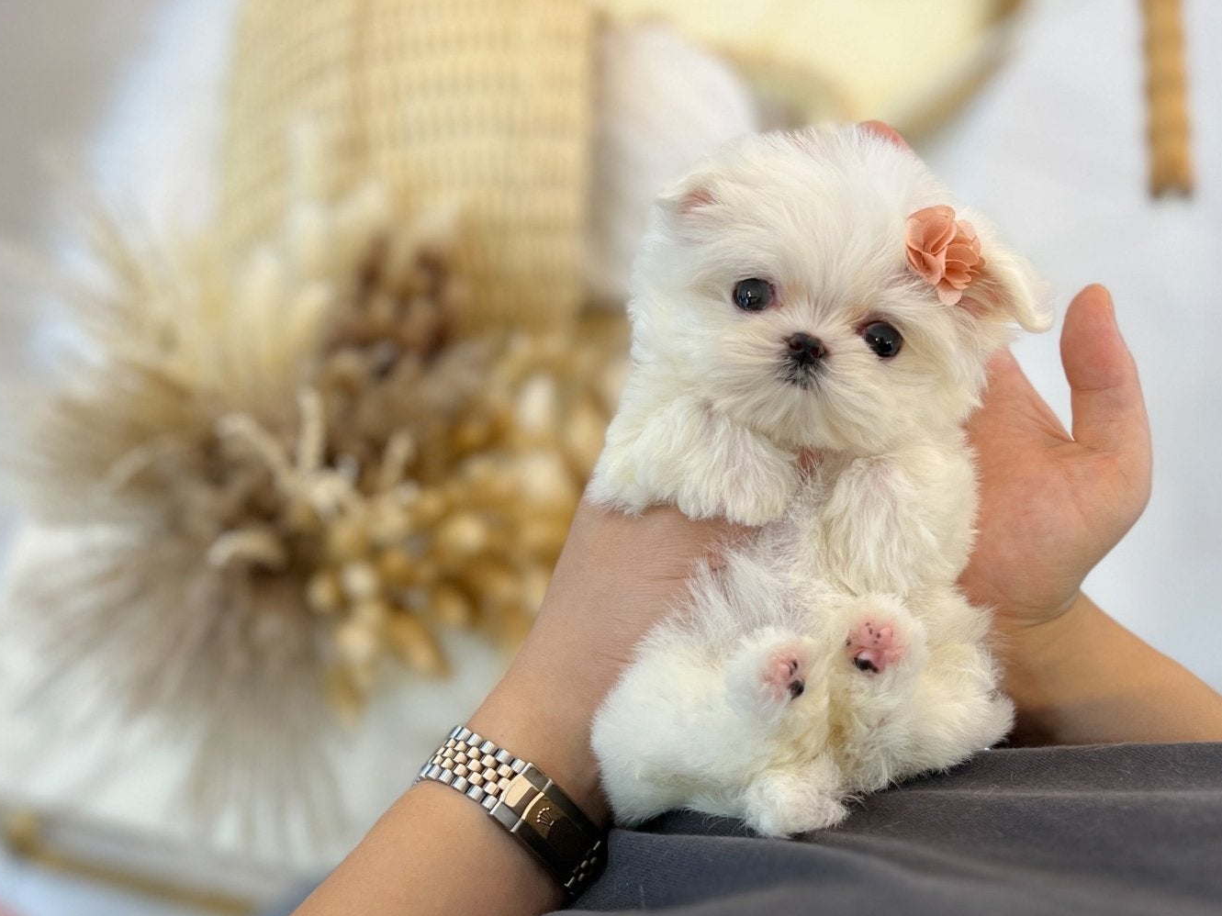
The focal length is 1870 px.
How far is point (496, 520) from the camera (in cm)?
93.3
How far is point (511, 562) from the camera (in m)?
0.945
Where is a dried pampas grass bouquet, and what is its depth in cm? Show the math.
Location: (289, 475)
Endpoints: (35, 645), (622, 318)
Apparent size = √((622 − 35)² + (645 − 318)²) = 672 px
Actual size ≈ 33.8 cm
Depth = focal length × actual size ÷ apparent size = 1870 × 33.8 ÷ 672 = 94.1 cm
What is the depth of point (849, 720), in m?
0.668
